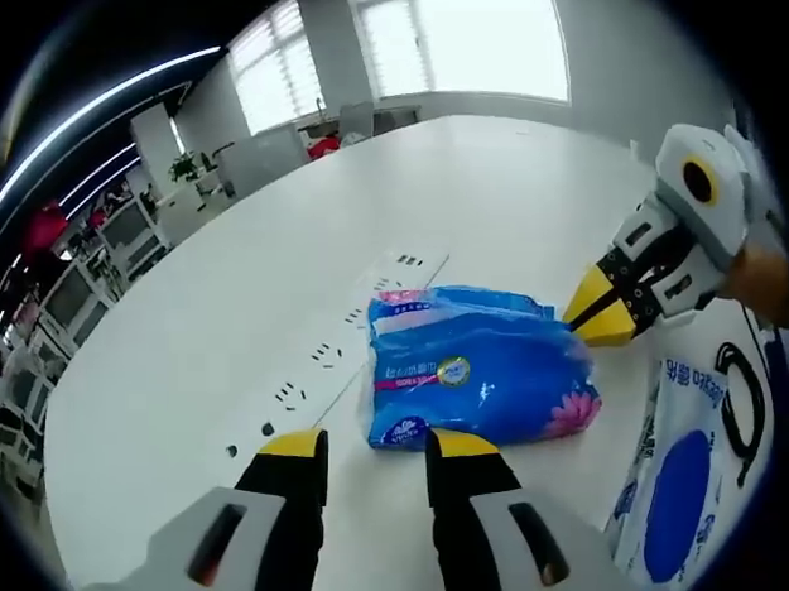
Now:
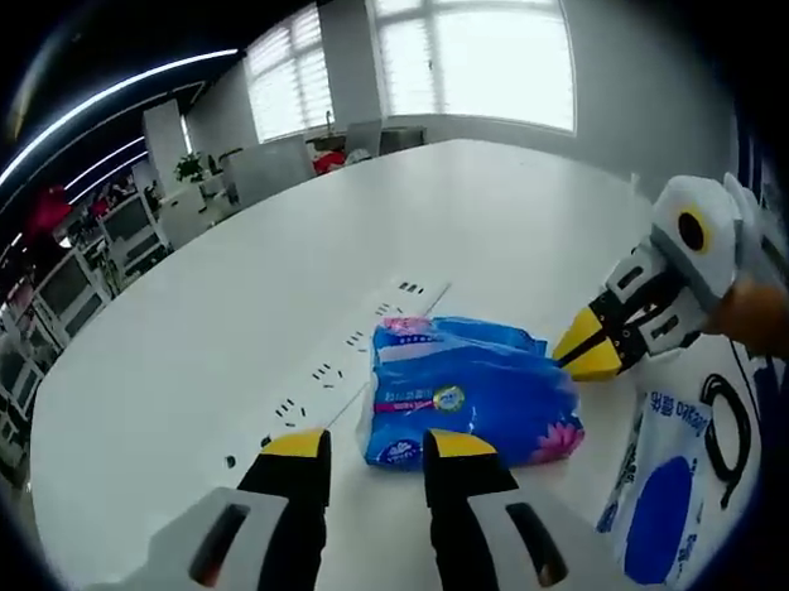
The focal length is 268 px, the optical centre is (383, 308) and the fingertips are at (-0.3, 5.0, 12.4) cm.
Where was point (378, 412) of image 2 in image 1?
[379, 390]
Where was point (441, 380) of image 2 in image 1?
[444, 352]
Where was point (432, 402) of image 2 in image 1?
[436, 376]
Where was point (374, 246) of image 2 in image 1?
[370, 223]
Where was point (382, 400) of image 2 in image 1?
[383, 377]
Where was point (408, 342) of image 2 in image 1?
[404, 311]
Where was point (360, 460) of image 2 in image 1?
[363, 443]
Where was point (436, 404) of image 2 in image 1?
[440, 378]
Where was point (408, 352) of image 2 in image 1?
[406, 322]
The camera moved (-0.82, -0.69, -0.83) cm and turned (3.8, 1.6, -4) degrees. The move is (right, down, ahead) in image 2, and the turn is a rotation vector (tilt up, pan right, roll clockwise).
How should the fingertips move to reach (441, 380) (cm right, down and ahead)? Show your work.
Match in image 1: (444, 352)
Lens distortion: small
With the camera's turn undone = (444, 352) rotated by (-3.8, -1.6, 4) degrees = (433, 374)
Disparity in x = 433 - 441 = -8 px, too small to triangulate
Depth by eye ≈ 13.3 cm
Right of the camera ≈ 3.0 cm
Down from the camera ≈ 3.7 cm
Offset = (right, down, depth) - fingertips = (3.0, 3.7, 13.3) - (-0.3, 5.0, 12.4) = (3.3, -1.3, 0.9) cm
Would the fingertips close on that exact spot? maybe
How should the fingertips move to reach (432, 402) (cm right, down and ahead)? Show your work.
Match in image 1: (436, 376)
Lens distortion: too large to triangulate
Depth by eye ≈ 13.2 cm
Right of the camera ≈ 2.6 cm
Down from the camera ≈ 4.9 cm
Offset = (right, down, depth) - fingertips = (2.6, 4.9, 13.2) - (-0.3, 5.0, 12.4) = (2.9, -0.1, 0.8) cm
Would the fingertips close on that exact spot? maybe
